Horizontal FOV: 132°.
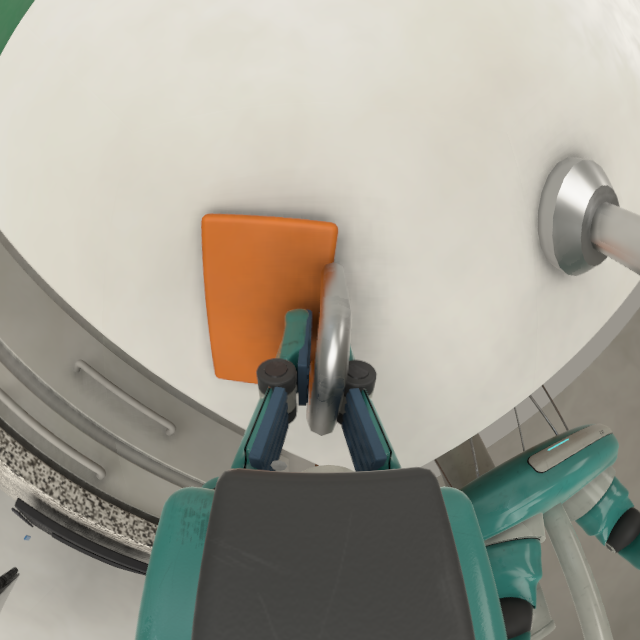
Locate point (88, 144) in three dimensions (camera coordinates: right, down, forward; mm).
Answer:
(-131, -100, 95)

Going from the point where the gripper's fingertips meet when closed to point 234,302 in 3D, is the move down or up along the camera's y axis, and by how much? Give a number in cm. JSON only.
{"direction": "up", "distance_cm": 2.2}

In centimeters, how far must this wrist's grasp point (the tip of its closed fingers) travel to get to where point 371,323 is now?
5.1

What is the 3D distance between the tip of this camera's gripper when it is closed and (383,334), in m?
0.061

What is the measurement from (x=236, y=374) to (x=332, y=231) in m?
0.110

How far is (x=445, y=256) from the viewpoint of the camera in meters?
0.151

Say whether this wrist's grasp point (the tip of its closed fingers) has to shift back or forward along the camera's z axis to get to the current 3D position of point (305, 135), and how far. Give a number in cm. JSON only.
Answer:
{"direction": "back", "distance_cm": 2.3}

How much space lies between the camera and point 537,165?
0.119 meters

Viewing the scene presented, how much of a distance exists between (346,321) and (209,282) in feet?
0.276

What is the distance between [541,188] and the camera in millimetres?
127

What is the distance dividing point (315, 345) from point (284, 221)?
0.072m

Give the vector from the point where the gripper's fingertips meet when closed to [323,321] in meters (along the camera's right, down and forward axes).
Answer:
(0.004, -0.012, -0.038)

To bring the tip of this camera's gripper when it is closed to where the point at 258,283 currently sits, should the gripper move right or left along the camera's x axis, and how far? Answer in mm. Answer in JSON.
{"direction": "left", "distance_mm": 30}

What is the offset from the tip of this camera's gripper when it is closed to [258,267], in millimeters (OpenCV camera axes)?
(-29, -39, 0)

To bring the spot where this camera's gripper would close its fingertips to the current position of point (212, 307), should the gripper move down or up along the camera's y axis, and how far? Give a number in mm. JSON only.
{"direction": "up", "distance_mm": 19}

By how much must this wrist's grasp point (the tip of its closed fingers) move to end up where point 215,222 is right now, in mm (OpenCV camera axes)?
(-49, -60, -12)

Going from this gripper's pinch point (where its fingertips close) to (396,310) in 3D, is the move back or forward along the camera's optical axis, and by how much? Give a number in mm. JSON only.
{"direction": "forward", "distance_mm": 33}

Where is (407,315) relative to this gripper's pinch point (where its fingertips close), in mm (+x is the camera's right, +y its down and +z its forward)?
(58, -15, 36)

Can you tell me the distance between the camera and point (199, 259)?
5.57 inches

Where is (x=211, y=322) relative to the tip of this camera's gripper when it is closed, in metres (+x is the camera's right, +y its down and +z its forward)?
(-0.061, -0.011, 0.018)
